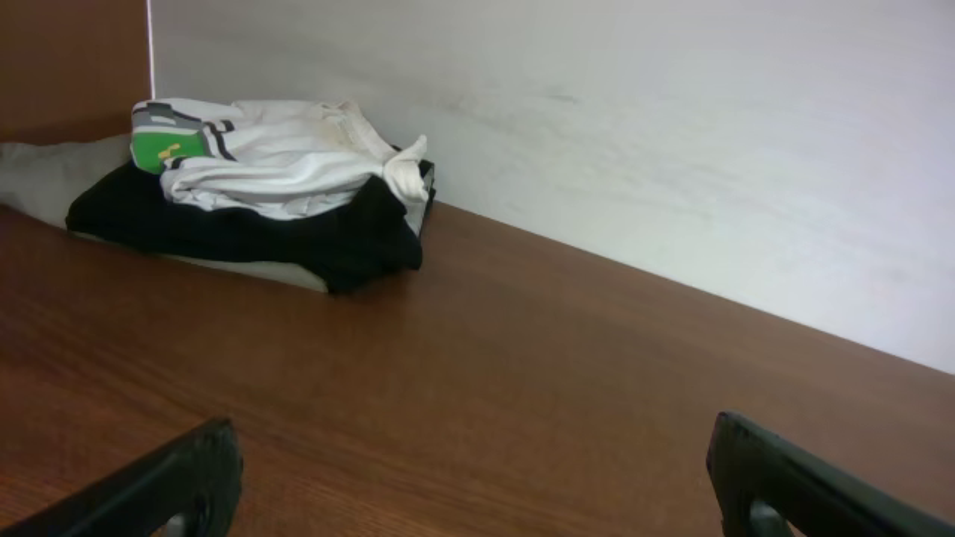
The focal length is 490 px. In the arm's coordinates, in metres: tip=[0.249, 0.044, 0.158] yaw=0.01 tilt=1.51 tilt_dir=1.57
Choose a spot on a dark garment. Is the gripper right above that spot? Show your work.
Dark garment: at (352, 243)
Where the gripper would land: below the image
Gap right in the image: about -0.072 m
Gap up in the image: about 0.285 m
Image right, in the arm's axes = (cos(yaw), sin(yaw)) = (cos(0.01), sin(0.01)) = (1.000, 0.010)
Image up, in the arm's axes = (-sin(yaw), cos(yaw)) = (-0.010, 1.000)
Move = gap right * image right + gap up * image up = -0.072 * (1.000, 0.010) + 0.285 * (-0.010, 1.000) = (-0.075, 0.284) m
Goal = tip + move = (0.249, 0.044) + (-0.075, 0.284) = (0.174, 0.328) m
Length of the move = sqrt((-0.075)^2 + 0.284^2) = 0.294 m
Lined up (within 0.02 m)? 0.294 >= 0.02, so no
